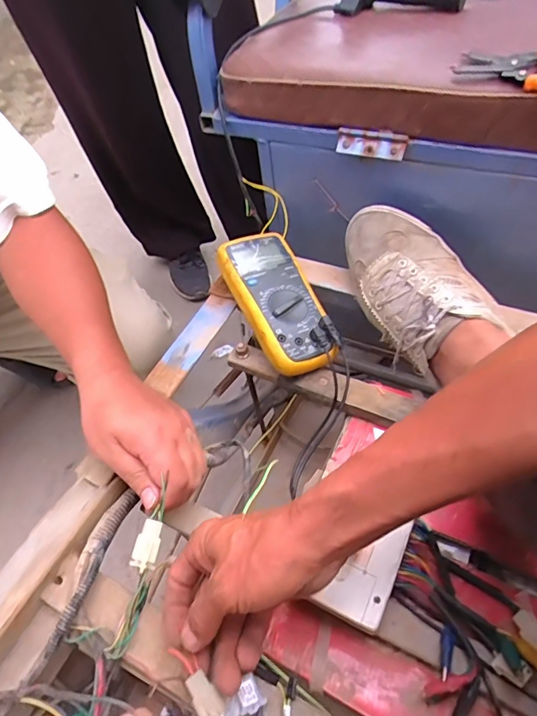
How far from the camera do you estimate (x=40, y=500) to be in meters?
0.909

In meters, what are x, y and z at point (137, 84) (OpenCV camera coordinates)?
(-0.228, -0.475, 0.806)

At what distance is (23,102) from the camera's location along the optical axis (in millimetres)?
1820

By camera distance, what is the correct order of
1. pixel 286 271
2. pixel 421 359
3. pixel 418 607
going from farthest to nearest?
1. pixel 286 271
2. pixel 421 359
3. pixel 418 607

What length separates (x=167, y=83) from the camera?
2.700 feet

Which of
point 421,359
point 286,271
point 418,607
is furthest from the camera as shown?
point 286,271

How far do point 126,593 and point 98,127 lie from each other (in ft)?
2.561

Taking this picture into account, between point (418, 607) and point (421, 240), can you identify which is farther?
point (421, 240)

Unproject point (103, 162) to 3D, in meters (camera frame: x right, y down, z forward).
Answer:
(-0.326, -0.386, 0.916)

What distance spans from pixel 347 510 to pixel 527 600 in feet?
0.675

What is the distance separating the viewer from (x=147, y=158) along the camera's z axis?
906 mm

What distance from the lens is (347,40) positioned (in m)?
0.546

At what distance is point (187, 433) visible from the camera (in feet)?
1.389

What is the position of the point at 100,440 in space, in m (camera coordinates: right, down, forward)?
(-0.143, 0.070, 0.396)

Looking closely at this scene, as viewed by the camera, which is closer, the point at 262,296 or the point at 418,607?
the point at 418,607

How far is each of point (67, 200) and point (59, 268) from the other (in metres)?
1.064

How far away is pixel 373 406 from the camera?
48.5 cm

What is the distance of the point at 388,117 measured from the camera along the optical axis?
1.510 ft

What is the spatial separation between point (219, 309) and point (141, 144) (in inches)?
20.42

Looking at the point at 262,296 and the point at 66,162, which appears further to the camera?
the point at 66,162

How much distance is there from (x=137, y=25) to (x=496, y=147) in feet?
2.018

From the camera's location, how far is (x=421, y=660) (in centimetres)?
36.3

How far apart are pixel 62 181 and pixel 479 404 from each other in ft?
5.004
